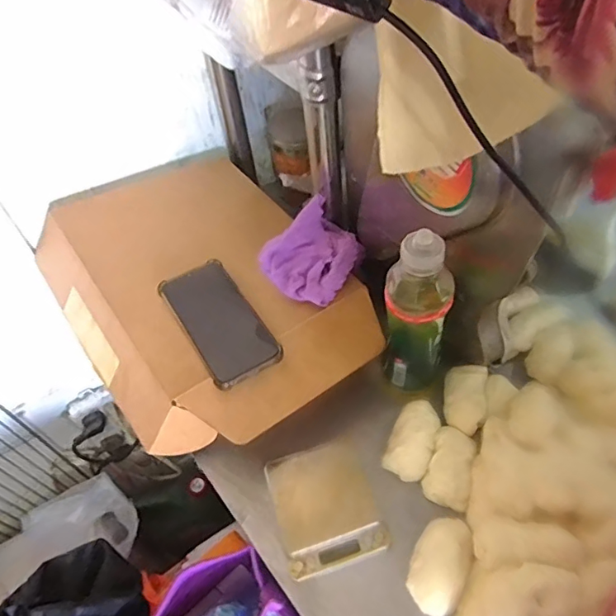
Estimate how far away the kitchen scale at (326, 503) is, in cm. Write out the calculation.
Opposite edges: (302, 450), (341, 567)
Physical size ≈ 12.8 cm
Size in the image = √((341 − 302)² + (567 − 450)²) = 123 px
Focal length ≈ 510 px
Distance from the camera = focal length × physical size ÷ size in the image = 510 × 12.8 ÷ 123 = 53.1 cm
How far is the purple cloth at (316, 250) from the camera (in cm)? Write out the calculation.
Opposite edges: (349, 232), (285, 296)
Physical size ≈ 10.9 cm
Size in the image = √((349 − 285)² + (296 − 232)²) = 91 px
Distance from the camera = focal length × physical size ÷ size in the image = 510 × 10.9 ÷ 91 = 61.1 cm
